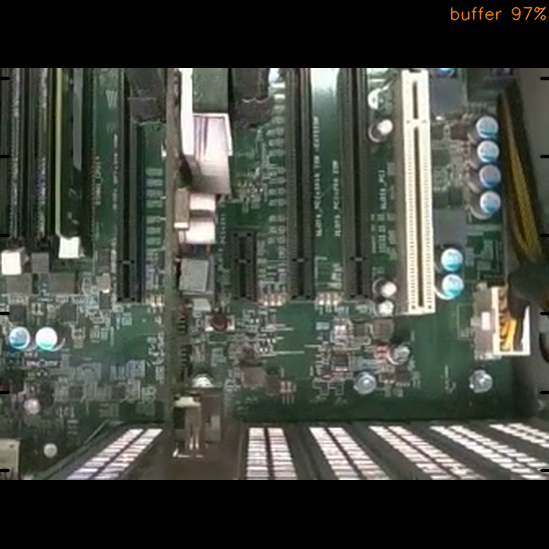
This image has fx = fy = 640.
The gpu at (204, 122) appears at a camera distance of 5.5 inches.
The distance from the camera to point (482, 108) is 9.3 inches.
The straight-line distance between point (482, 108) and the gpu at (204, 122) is 5.4 inches.
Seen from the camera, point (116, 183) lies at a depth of 9.1 inches.
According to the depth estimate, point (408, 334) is 9.1 inches from the camera.
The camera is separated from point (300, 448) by 7.0 inches.
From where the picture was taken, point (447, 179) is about 9.3 inches away.
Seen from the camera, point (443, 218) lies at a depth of 9.0 inches.
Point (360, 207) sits 9.2 inches from the camera.
